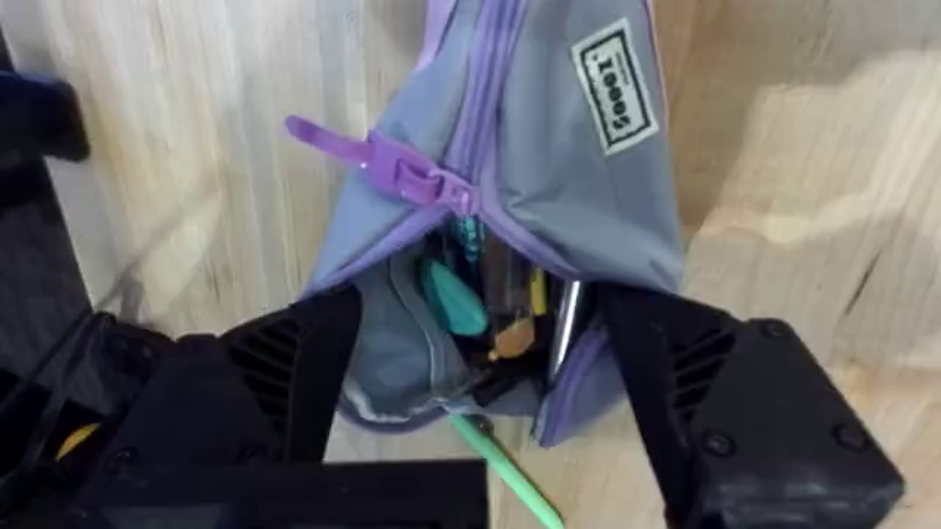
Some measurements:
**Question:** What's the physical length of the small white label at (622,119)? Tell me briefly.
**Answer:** 3.9 centimeters, roughly.

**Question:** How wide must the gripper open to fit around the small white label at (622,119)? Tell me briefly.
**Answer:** Around 2.1 centimeters, I'd say.

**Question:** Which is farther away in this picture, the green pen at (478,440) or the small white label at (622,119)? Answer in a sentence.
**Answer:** My answer is the green pen.

